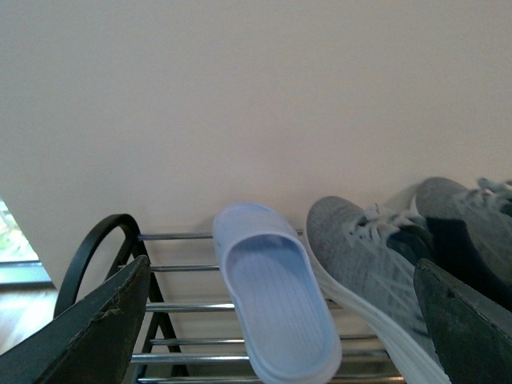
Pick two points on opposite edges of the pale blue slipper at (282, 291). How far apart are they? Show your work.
True size ≈ 8.2 cm
Opposite edges: (235, 307), (315, 281)
Size in pixels = √((315 − 235)² + (307 − 281)²) = 84 px
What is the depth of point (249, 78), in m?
0.367
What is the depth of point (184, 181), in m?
0.434
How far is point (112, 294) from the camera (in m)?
0.077
